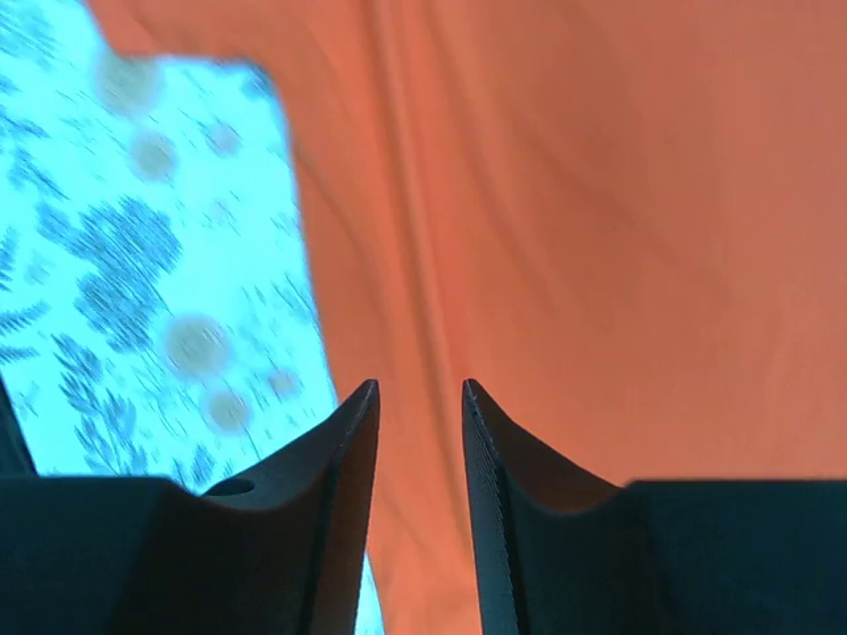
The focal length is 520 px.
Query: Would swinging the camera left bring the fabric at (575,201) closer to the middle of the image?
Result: no
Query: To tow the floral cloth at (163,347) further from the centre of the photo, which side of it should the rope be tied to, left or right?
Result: left
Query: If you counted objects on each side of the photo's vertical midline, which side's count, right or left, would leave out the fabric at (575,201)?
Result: left
